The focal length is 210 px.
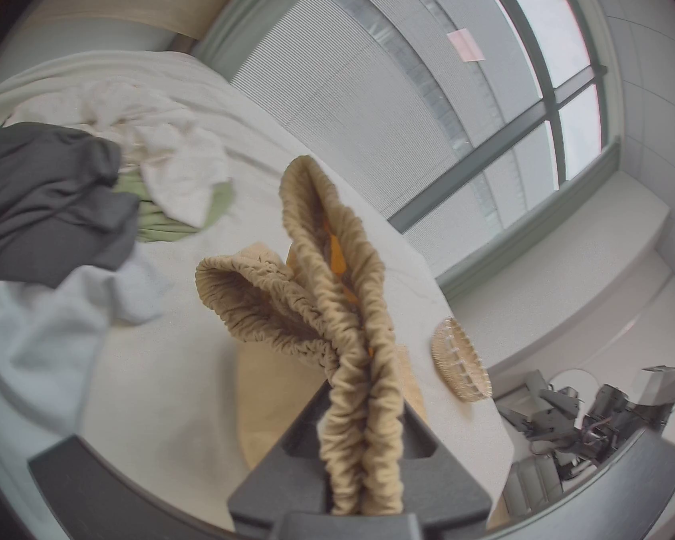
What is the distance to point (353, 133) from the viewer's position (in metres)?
1.030

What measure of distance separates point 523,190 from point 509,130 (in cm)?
55.7

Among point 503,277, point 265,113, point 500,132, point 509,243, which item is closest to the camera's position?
point 265,113

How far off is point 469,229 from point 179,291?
6.015 ft

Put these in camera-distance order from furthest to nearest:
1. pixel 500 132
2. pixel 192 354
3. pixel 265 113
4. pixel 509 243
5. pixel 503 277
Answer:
pixel 503 277 → pixel 509 243 → pixel 500 132 → pixel 265 113 → pixel 192 354

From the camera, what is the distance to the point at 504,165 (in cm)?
112.7

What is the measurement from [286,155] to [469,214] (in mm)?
1430

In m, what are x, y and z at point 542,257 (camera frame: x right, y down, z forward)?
(1.932, -0.135, 1.414)

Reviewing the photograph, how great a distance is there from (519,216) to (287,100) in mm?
2014

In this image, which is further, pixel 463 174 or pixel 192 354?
pixel 463 174

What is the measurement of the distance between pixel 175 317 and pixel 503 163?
184.1 centimetres

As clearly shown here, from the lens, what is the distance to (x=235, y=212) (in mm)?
293

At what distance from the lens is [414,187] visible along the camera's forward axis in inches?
52.35

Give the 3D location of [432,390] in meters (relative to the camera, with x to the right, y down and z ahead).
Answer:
(0.206, 0.266, 0.387)

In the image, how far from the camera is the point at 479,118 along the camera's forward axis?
3.264ft

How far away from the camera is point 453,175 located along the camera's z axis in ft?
3.977

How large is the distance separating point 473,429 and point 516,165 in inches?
68.31

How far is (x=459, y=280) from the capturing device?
1677mm

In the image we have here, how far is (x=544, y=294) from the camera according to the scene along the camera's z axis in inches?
51.97

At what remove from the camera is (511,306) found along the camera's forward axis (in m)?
1.500

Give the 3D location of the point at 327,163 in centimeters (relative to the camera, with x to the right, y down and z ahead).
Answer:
(-6.3, -61.6, 111.7)

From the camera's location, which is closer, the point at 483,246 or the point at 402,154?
the point at 402,154

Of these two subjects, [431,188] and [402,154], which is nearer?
[402,154]
